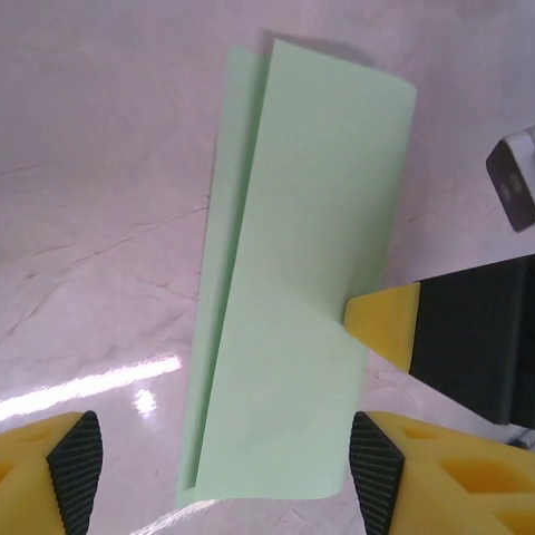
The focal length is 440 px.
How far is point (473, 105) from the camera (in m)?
0.291
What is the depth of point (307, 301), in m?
0.209
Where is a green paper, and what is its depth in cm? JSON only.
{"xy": [241, 108], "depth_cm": 17.6}
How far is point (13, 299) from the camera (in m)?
0.136
